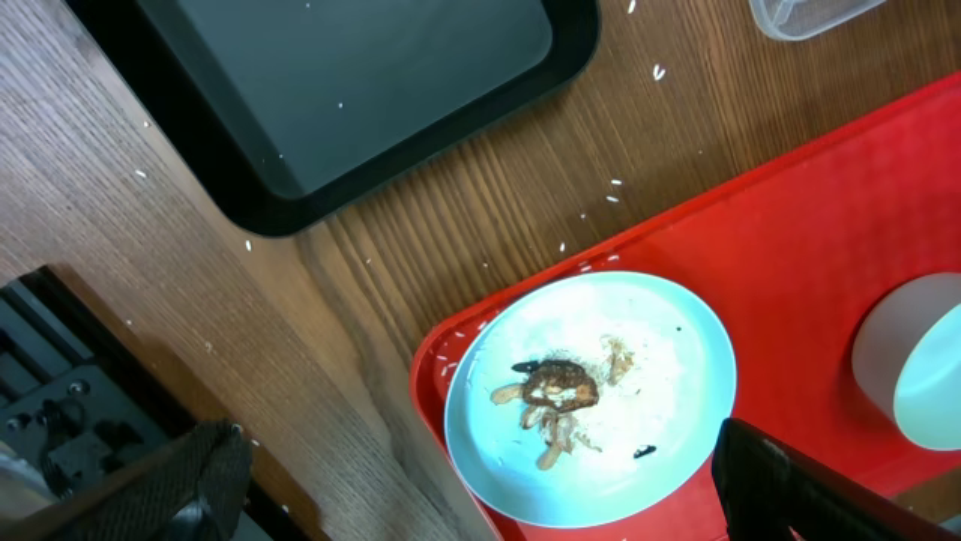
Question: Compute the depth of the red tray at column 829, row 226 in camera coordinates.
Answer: approx. 30.1 cm

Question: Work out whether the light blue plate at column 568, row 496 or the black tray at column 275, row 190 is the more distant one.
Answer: the light blue plate

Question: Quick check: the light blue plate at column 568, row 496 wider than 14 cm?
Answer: yes

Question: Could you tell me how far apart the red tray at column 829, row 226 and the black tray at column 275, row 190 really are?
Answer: approx. 32.8 cm

